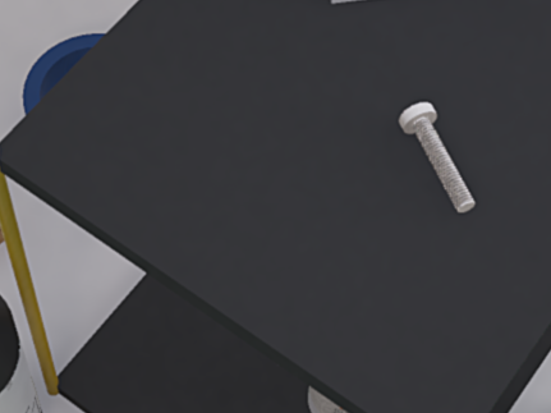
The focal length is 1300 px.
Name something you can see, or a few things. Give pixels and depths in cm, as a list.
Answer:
- bolt [436,152]: 54.2 cm

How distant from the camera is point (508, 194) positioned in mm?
547

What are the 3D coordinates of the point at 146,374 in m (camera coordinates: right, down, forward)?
(-0.078, 0.101, 0.782)

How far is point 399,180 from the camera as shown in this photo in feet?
1.80

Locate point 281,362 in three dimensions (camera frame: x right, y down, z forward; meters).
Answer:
(0.002, 0.061, 0.514)

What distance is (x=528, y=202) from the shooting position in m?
0.55

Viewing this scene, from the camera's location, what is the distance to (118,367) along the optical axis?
78.3cm

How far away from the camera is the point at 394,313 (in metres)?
0.52

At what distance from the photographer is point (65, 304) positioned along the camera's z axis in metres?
0.81

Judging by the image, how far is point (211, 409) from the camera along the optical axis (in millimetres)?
773

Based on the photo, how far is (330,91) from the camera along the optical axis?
0.57 metres
